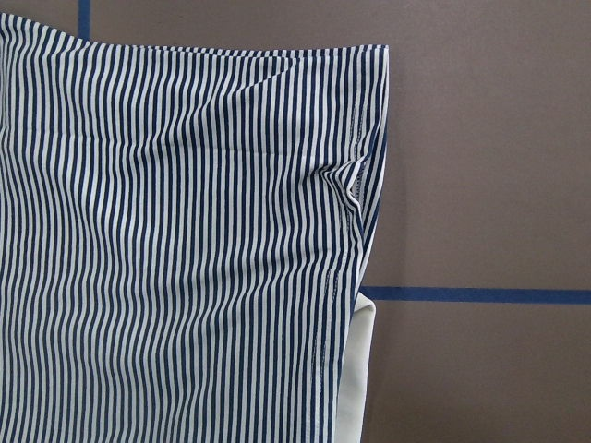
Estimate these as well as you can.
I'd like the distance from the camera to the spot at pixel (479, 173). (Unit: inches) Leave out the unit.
11.8
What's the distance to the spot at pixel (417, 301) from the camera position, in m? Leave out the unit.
0.301
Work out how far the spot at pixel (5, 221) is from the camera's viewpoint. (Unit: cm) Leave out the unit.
32.8
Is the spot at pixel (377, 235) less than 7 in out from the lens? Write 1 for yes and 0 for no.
0
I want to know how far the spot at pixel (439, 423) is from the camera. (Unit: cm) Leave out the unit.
29.8
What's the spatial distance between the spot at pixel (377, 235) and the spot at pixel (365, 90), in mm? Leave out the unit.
103
